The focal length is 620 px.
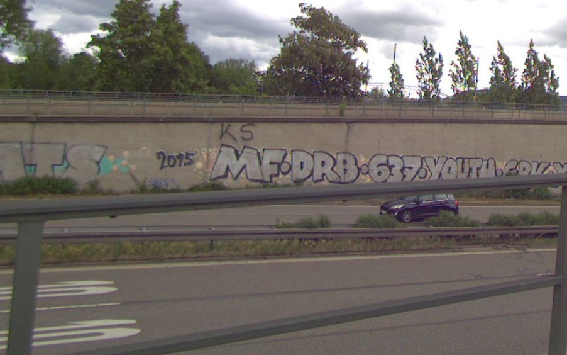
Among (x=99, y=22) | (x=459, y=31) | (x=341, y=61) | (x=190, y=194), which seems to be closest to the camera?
(x=190, y=194)

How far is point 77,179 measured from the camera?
32.4 m

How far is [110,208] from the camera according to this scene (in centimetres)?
2761

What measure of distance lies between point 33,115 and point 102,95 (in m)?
7.53

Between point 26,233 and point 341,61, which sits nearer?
point 26,233

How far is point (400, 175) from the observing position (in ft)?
127

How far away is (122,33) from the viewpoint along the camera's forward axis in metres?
41.2

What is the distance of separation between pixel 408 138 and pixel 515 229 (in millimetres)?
14895

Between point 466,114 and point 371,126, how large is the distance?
7.29m

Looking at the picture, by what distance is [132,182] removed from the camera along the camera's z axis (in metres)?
33.2

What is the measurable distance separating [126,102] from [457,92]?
27.6 m

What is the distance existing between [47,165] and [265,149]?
10.5 m

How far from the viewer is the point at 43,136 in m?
31.8

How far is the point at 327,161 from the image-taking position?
121 feet

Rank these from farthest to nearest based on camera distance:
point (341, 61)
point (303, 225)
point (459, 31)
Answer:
point (459, 31) → point (341, 61) → point (303, 225)

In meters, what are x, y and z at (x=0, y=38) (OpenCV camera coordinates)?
(-18.91, -9.28, 46.21)

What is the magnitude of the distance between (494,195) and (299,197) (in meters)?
14.0

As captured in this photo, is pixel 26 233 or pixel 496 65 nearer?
pixel 26 233

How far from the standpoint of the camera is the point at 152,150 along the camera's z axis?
3338 cm

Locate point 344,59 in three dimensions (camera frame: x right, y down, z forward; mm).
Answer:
(4542, -8434, 45909)

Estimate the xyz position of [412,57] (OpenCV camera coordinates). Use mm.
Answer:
(12706, -11395, 59818)

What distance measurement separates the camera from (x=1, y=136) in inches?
1228

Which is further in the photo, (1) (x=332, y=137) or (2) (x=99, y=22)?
(2) (x=99, y=22)
